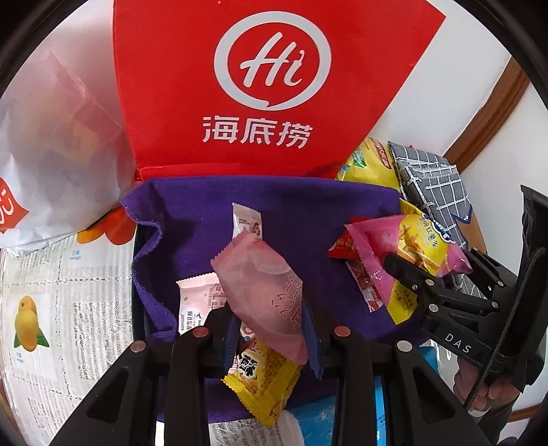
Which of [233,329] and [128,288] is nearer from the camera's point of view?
[233,329]

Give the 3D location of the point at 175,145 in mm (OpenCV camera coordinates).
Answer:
(-82, -80, 157)

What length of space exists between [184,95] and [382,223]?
201mm

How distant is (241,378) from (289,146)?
196 millimetres

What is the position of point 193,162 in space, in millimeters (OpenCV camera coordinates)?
(-72, -71, 180)

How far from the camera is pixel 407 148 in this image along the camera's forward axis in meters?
0.296

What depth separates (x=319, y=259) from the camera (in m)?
0.217

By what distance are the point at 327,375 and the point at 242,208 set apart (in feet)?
0.462

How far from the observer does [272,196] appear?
22.3 cm

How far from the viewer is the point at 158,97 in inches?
4.37

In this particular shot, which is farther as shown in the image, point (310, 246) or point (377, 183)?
point (377, 183)

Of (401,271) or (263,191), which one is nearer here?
(401,271)

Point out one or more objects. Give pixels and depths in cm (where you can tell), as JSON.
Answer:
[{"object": "purple cloth", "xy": [308, 206], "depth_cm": 24.0}, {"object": "yellow packet", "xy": [264, 381], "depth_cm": 11.2}, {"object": "small white sachet", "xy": [247, 223], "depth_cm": 17.0}, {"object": "white plastic bag", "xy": [51, 137]}, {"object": "red packet", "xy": [343, 244], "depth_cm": 21.2}, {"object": "fruit-print cover", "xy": [51, 292]}]

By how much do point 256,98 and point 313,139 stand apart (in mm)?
69

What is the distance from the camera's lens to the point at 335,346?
69 mm

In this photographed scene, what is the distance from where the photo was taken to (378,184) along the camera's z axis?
0.874 feet

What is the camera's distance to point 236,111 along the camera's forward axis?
142 millimetres

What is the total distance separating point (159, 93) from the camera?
10.8 cm
